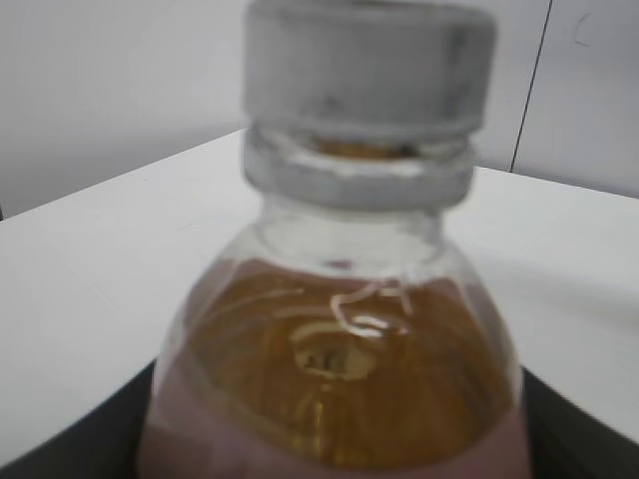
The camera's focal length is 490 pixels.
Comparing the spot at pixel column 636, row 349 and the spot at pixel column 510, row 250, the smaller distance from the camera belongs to the spot at pixel column 636, row 349.
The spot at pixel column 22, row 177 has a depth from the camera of 48.2 centimeters.
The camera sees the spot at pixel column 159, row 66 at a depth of 57.6 centimeters.
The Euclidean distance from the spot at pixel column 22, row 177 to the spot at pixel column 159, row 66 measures 19.6 centimeters.
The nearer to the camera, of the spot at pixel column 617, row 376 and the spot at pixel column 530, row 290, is the spot at pixel column 617, row 376.
